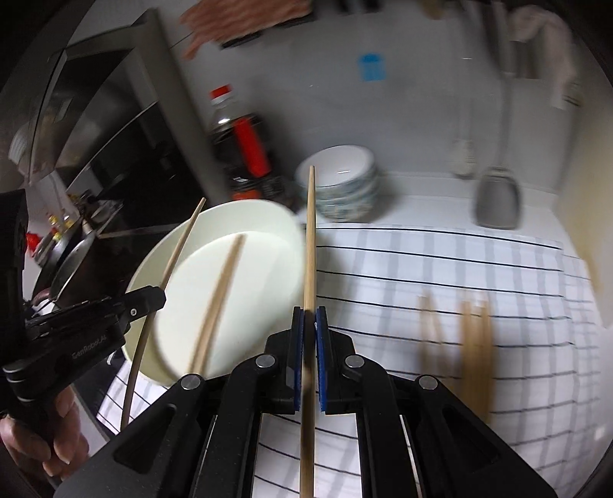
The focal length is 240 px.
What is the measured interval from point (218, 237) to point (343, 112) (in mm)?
302

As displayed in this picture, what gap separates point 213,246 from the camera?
38.8 centimetres

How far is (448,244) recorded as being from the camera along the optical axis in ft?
0.921

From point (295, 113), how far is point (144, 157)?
33.2 centimetres

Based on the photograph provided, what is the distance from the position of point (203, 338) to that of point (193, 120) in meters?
0.399

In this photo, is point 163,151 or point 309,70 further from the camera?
point 163,151

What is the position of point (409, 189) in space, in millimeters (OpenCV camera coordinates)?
(185, -130, 387)

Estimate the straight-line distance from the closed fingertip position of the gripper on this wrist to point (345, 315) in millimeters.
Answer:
155

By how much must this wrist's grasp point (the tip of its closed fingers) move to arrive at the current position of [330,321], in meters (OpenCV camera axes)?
(0.026, 0.035, 0.146)

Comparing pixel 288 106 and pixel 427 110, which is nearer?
pixel 427 110

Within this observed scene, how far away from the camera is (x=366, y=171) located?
30.0 centimetres

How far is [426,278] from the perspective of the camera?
276mm

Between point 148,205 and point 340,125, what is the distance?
50.7 centimetres

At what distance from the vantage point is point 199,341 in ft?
0.882

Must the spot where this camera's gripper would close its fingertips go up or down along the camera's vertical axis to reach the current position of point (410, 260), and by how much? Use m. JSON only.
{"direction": "up", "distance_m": 0.037}

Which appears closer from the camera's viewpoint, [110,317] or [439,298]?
[110,317]

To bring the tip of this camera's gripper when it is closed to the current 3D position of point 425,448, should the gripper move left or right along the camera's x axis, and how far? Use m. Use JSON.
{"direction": "right", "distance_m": 0.032}

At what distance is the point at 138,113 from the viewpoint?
0.294m

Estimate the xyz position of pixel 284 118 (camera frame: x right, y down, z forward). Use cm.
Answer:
(-4.2, -24.9, 35.7)

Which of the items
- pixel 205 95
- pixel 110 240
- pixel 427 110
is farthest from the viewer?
pixel 110 240

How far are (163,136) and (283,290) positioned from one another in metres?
0.362

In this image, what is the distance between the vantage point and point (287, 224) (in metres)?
0.308

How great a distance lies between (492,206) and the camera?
0.855ft

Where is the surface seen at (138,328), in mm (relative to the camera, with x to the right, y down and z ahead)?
(-251, 100, 272)

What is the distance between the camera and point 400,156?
35.5cm

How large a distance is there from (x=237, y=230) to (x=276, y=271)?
4.91 inches

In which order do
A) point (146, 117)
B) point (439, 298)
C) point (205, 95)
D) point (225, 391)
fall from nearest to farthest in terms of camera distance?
1. point (225, 391)
2. point (439, 298)
3. point (146, 117)
4. point (205, 95)
